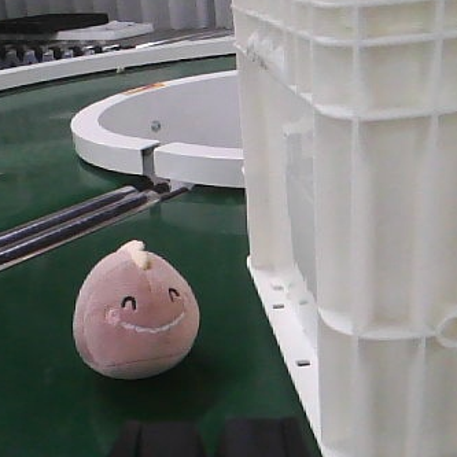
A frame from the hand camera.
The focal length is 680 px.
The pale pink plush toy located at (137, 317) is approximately 7.6 cm in width.
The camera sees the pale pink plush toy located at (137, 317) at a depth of 39.1 cm.
